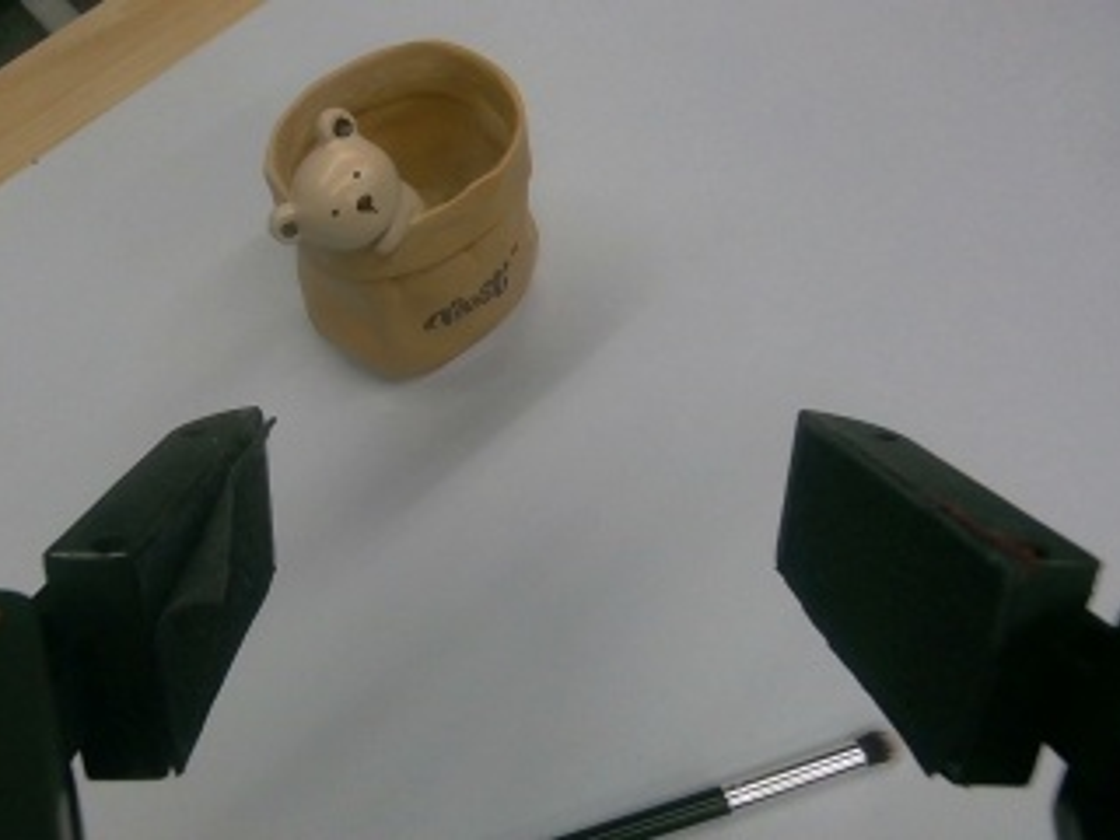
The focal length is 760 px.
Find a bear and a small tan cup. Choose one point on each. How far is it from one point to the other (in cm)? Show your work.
Bear: pixel (348, 208), depth ≈ 18.8 cm
Small tan cup: pixel (407, 306), depth ≈ 23.7 cm
Difference across the image ≈ 2.1 cm
Depth difference = 23.7 - 18.8 = 4.9 cm
Straight-line distance = √(difference across the image² + depth difference²) = √(2.1² + 4.9²) = 5.3 cm
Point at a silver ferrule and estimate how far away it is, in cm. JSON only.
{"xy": [845, 761], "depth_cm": 21.3}
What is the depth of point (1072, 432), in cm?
24.3
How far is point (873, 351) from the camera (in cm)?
26.2
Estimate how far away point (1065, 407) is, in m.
0.246
